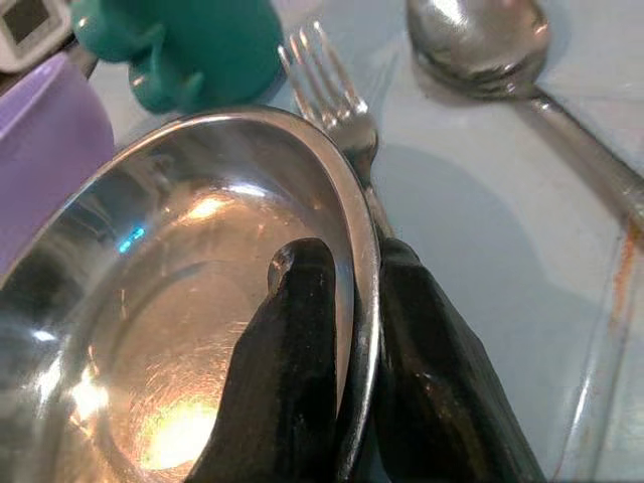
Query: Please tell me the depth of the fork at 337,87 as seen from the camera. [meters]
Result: roughly 0.174 meters
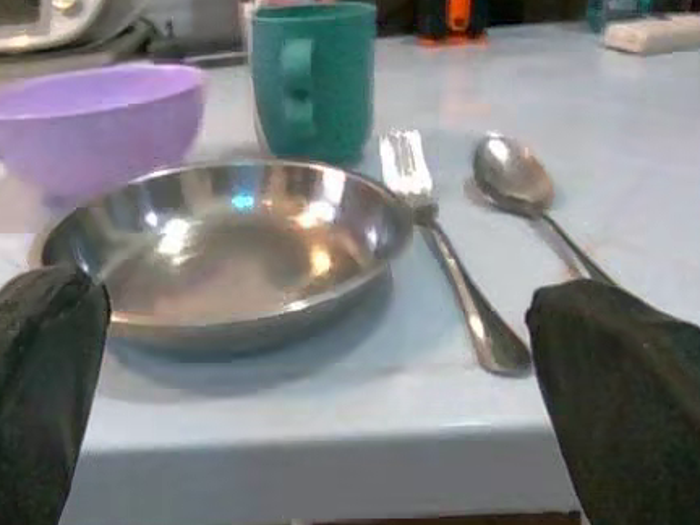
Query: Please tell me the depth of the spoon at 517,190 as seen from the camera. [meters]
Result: roughly 0.353 meters
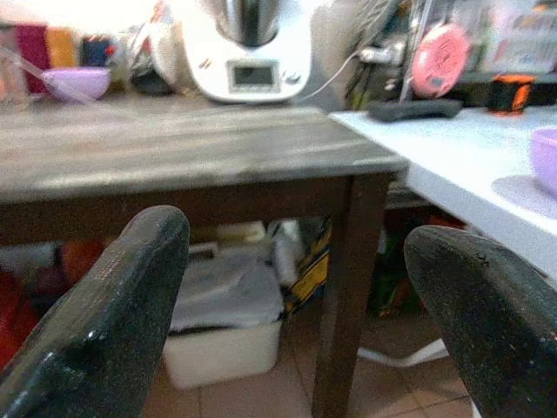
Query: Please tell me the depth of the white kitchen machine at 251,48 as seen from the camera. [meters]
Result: roughly 0.809 meters
